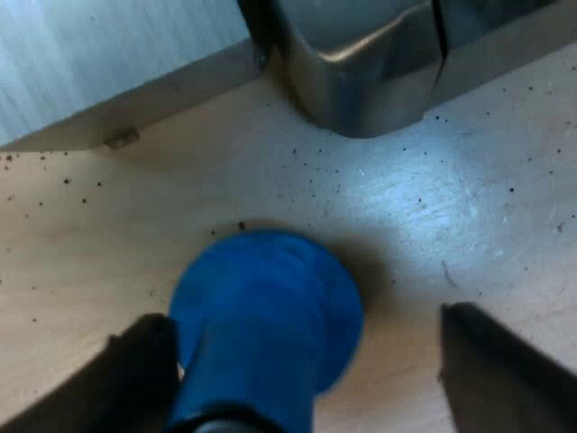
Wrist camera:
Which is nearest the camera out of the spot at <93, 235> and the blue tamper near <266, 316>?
blue tamper near <266, 316>

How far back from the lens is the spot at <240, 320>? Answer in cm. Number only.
11

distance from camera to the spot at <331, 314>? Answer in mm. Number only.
145

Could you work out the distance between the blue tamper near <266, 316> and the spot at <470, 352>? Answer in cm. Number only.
4

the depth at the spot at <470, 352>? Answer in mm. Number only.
101

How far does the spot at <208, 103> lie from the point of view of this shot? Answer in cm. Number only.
15

